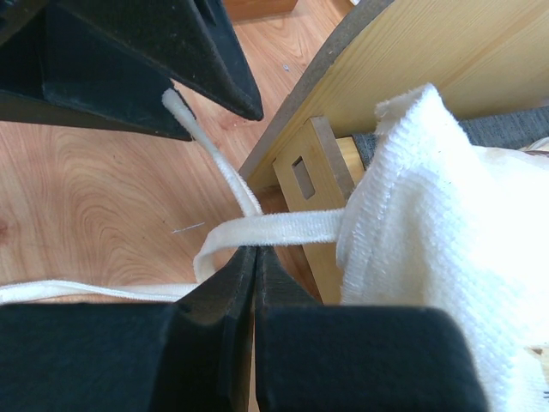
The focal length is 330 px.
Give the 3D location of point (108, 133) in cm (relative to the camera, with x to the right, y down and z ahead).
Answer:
(-11.0, -4.7, 22.3)

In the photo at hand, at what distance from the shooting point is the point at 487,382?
77mm

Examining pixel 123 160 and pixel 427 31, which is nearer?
pixel 427 31

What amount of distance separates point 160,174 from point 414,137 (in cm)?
17.7

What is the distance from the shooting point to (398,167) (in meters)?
0.093

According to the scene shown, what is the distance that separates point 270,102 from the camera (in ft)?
0.927

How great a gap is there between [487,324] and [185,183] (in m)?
0.193

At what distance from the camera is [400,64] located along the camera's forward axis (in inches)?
5.46

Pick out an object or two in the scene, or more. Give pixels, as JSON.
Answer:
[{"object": "white tie strap", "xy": [283, 227]}]

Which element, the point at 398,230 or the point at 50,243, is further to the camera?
the point at 50,243

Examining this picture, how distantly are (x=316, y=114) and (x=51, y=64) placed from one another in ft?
0.342

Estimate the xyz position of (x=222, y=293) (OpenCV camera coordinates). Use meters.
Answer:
(-0.013, 0.023, 0.086)

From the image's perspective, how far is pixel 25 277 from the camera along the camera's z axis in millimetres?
178

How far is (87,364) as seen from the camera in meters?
0.030

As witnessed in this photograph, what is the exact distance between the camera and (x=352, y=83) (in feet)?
0.461

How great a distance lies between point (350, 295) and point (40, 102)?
0.108m

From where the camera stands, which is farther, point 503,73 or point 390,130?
point 503,73

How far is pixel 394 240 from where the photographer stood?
9.6 cm
